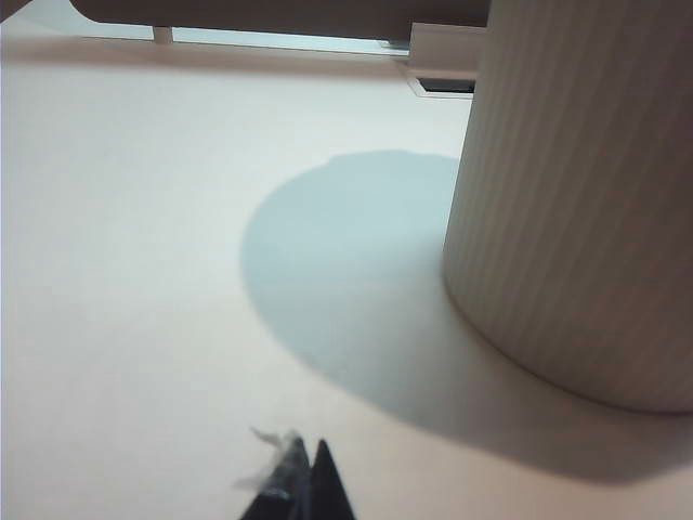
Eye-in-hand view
Along the viewing direction, how far away is the point at (611,337)? (in metres) Leave out the unit.
=> 0.222
Quick one: depth of the point at (427,433)? (in metres) Leave out the unit.
=> 0.233
Guess how far the point at (448,81) is from the lens. (in metres) Leave out the unit.
=> 0.644
Can you estimate how far the point at (611,337) is from the point at (448,81)? (in metres) Leave out the unit.
=> 0.501
Kindly provide the distance between the point at (576,391) and the point at (463,453). (in metres) Leave out the unit.
=> 0.073
